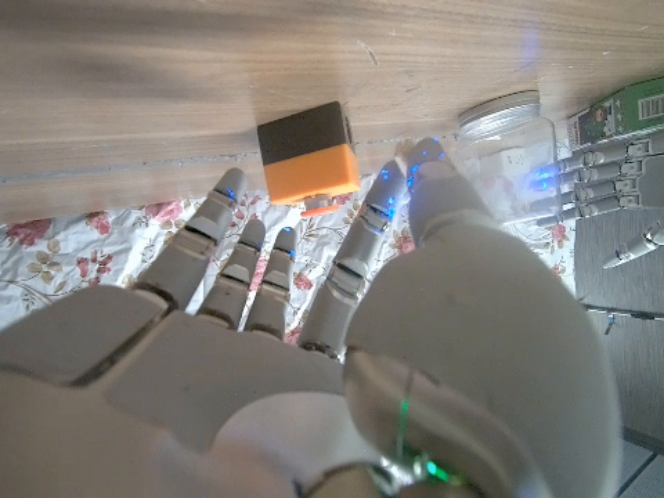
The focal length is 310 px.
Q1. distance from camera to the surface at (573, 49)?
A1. 26.3 centimeters.

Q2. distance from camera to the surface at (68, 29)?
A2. 11.8 centimeters.

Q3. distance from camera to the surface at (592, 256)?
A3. 183.5 centimeters.

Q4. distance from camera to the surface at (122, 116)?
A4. 19.7 centimeters.

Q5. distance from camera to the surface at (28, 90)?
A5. 14.8 centimeters.

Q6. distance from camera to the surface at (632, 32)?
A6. 25.7 centimeters.

